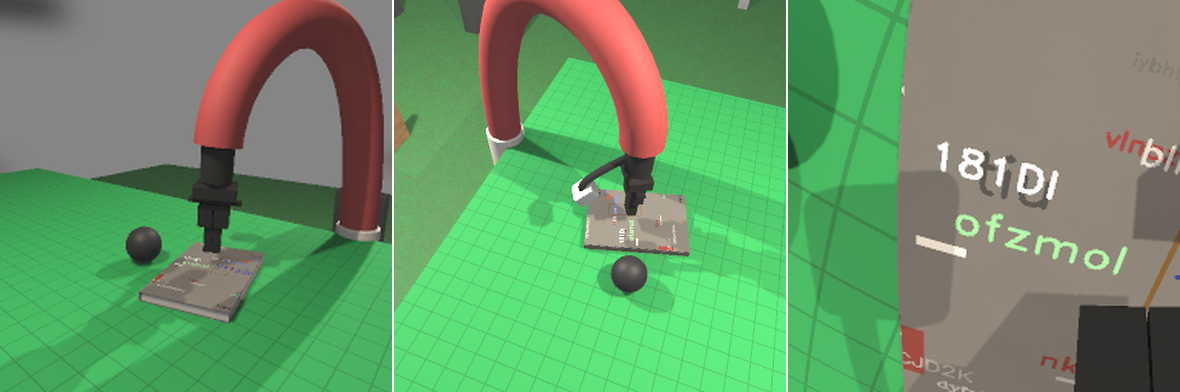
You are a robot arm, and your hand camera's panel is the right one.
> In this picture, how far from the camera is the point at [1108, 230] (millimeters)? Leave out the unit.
124
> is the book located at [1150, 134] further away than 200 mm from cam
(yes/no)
No.
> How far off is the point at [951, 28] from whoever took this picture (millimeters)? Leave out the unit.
106
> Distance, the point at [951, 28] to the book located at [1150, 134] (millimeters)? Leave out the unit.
51
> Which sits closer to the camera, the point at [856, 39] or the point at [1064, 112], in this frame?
point at [1064, 112]
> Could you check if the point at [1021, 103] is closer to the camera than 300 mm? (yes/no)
Yes.
